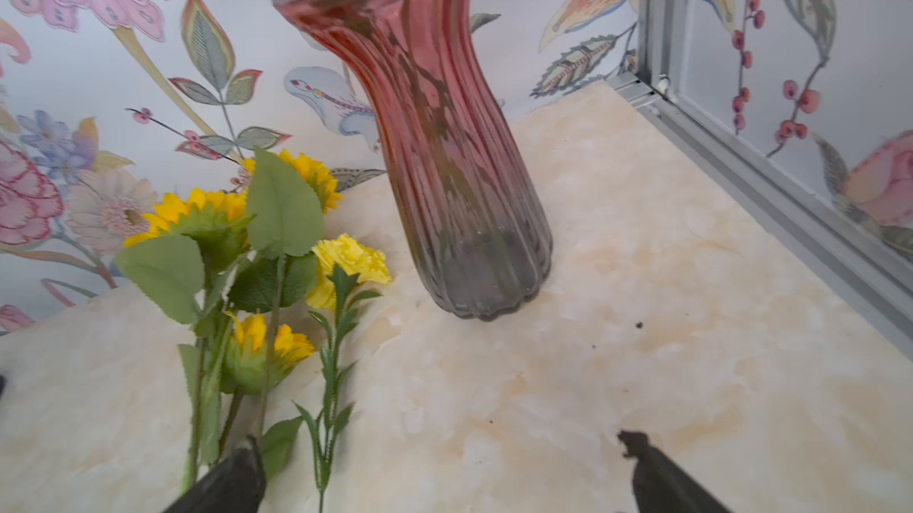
[request] Toward which side edge of the image should the yellow pompom flower at x=362, y=261 be moved to line up with the gripper?
[reply] Right.
[request] right or left: which way should the vase at x=389, y=20 be moved, in this photo, to come into line with the gripper?
[reply] Right.
[request] Is the vase at x=389, y=20 at a larger or smaller distance from the camera than the yellow pompom flower at x=362, y=261? Say farther or closer.
[reply] Closer.
[request] From the vase at x=389, y=20, is the yellow pompom flower at x=362, y=261 down or up in the frame?
[reply] Down.
